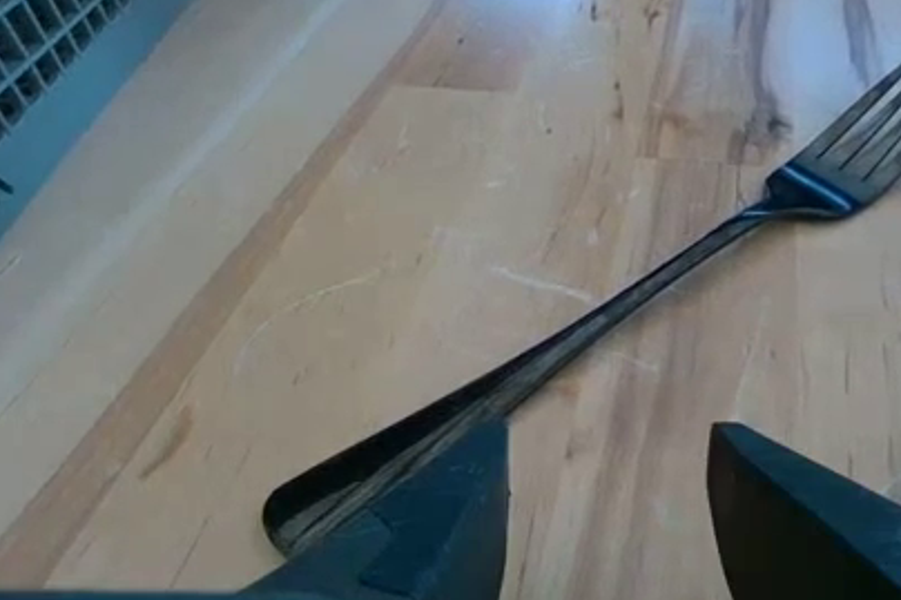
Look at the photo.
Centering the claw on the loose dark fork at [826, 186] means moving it 0.067 m to the right and 0.028 m up.
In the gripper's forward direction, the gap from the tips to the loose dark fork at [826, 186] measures 0.092 m.
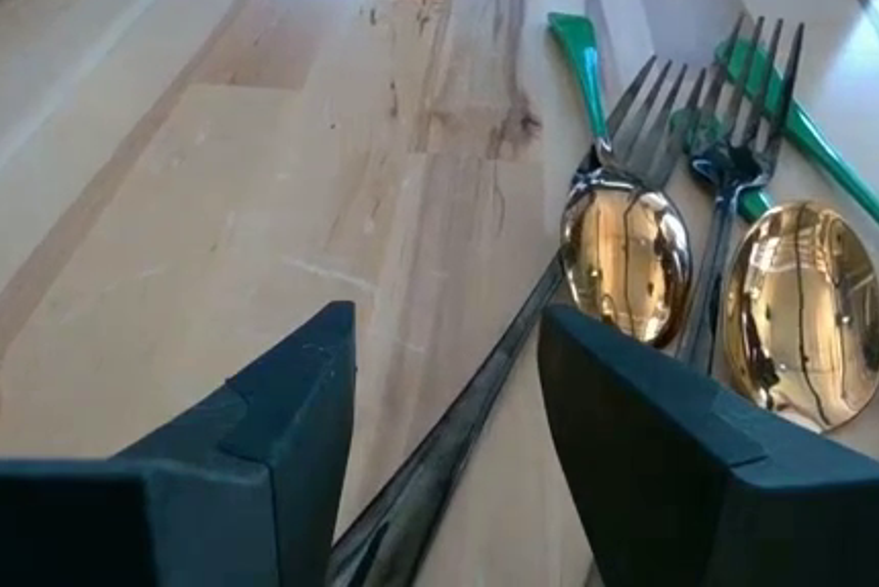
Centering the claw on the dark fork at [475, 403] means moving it 0.013 m to the right and 0.035 m down.
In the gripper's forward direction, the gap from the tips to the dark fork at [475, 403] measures 0.031 m.
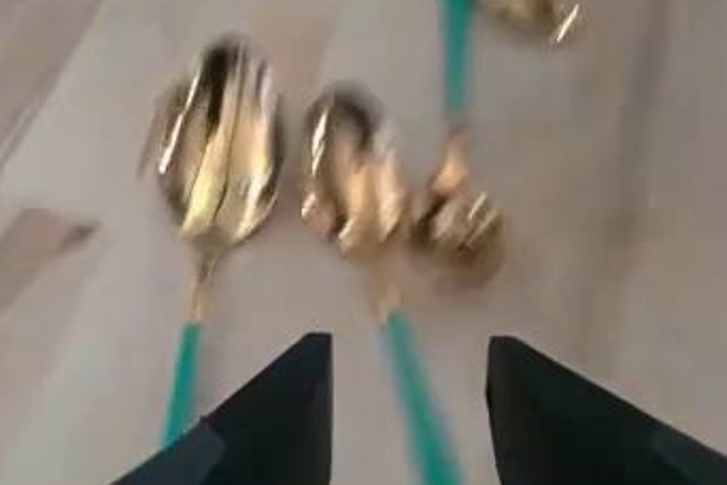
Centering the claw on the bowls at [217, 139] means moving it 0.055 m to the left and 0.007 m up.
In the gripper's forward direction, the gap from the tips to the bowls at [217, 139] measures 0.139 m.
